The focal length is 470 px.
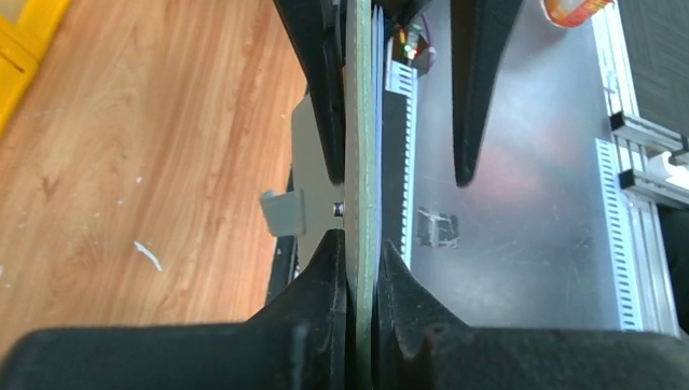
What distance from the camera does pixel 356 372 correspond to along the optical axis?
0.096 m

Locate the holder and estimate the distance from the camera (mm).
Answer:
(363, 139), 112 mm

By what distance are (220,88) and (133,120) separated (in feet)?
0.309

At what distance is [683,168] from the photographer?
0.799 metres

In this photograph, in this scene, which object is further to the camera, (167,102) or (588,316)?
(588,316)

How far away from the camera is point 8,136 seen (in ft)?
1.338

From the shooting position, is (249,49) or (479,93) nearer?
(479,93)

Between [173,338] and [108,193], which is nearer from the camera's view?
[173,338]

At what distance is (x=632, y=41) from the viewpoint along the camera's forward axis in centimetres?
256.4

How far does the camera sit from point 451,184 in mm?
580

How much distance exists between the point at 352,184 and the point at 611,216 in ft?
2.304

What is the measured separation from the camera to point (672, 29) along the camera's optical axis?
2.819 m

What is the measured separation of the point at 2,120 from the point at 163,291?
0.615 ft

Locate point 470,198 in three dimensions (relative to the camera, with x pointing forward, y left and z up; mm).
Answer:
(585, -160, -5)

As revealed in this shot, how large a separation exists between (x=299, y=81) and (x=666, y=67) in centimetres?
293.2

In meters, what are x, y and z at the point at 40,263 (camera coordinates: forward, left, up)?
(0.387, 0.246, -0.055)

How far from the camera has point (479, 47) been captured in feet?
0.401

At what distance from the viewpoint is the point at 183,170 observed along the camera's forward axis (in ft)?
1.499
